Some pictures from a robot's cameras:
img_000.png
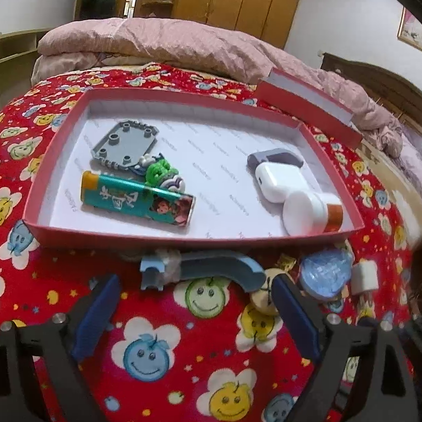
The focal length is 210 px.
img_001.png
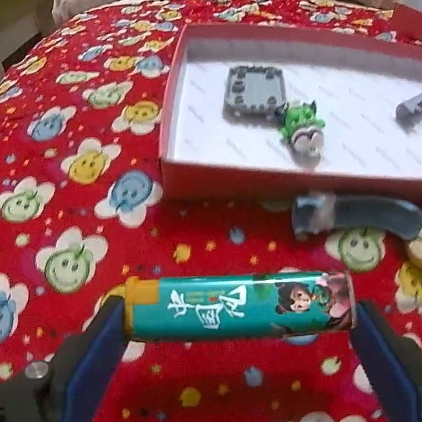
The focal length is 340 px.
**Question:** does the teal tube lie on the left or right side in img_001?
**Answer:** right

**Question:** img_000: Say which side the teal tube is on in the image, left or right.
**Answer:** left

